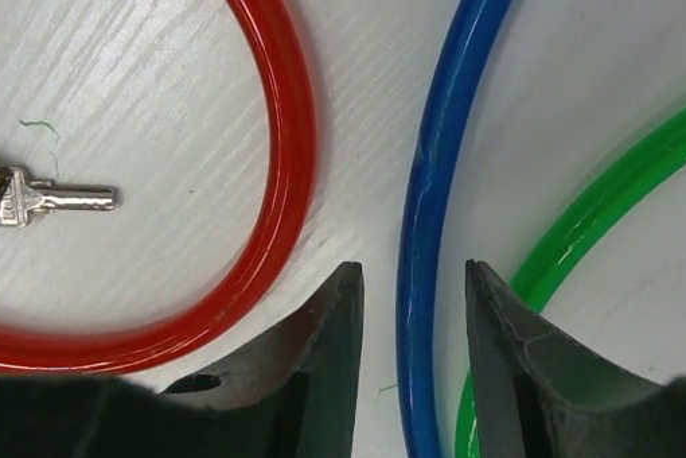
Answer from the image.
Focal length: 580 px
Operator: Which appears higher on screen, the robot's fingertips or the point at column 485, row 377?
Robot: the robot's fingertips
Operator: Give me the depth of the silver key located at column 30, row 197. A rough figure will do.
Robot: 0.17 meters
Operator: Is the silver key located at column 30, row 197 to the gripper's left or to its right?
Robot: left
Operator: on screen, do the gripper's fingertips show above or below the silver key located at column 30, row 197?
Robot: below
